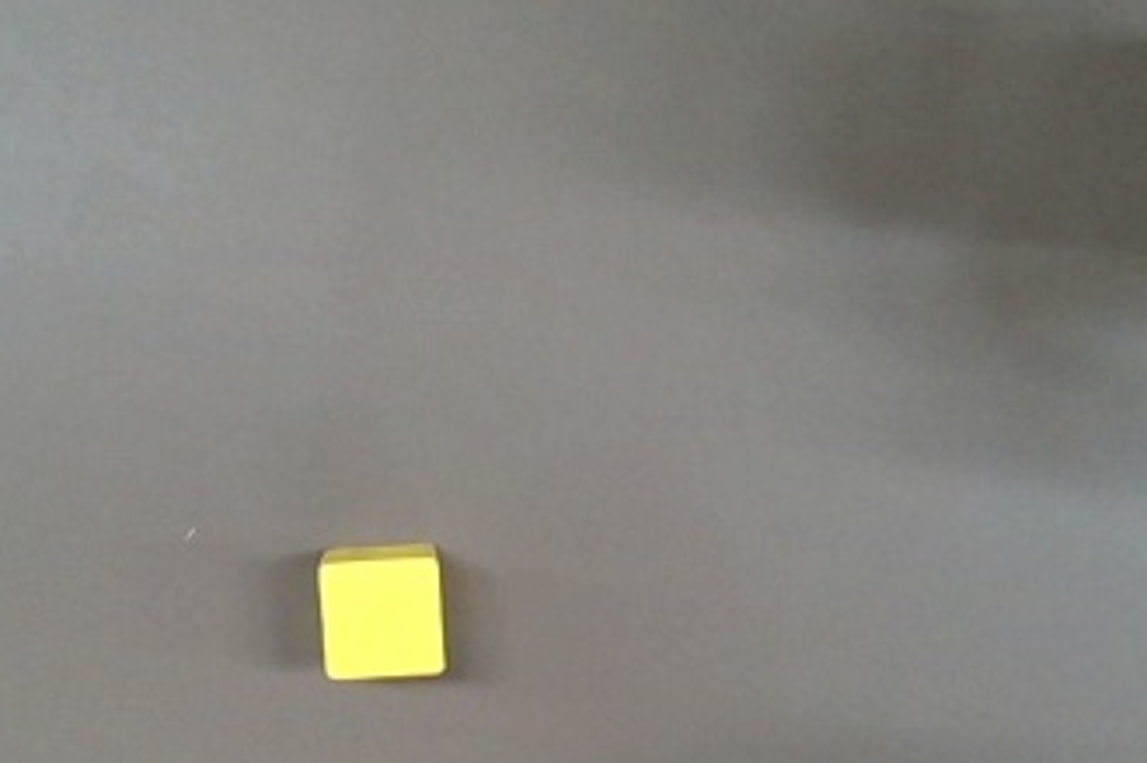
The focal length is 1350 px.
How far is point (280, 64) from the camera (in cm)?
58.6
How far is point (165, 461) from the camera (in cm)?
60.4
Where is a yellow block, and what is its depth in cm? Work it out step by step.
Position in the image: (378, 587)
Edges: (378, 549), (384, 678)
Apparent size = √((384 − 378)² + (678 − 549)²) = 129 px
Physical size ≈ 5.4 cm
Distance from the camera = focal length × physical size / apparent size = 1350 × 5.4 / 129 = 56.5 cm
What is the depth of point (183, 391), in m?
0.600
